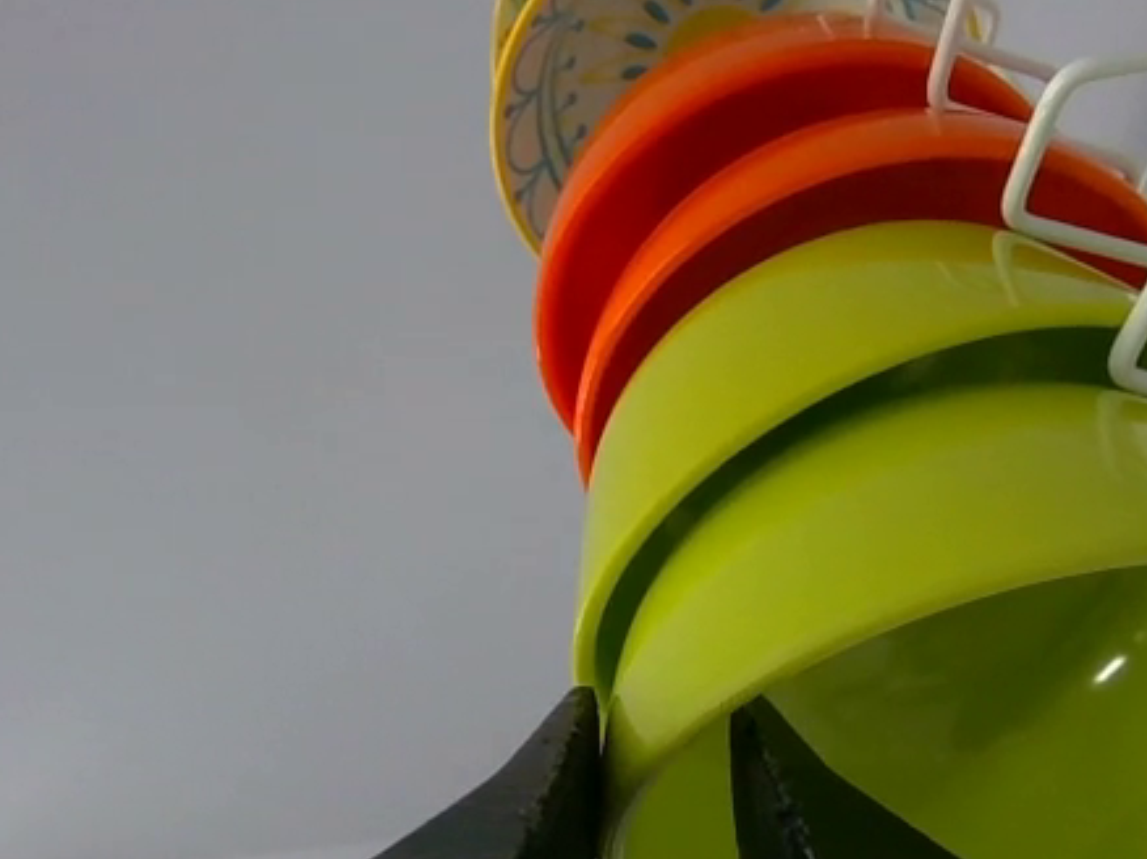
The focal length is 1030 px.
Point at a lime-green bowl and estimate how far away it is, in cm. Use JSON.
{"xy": [928, 305], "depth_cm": 12.6}
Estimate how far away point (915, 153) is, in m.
0.150
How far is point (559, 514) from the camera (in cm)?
67.1
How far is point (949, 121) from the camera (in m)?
0.155
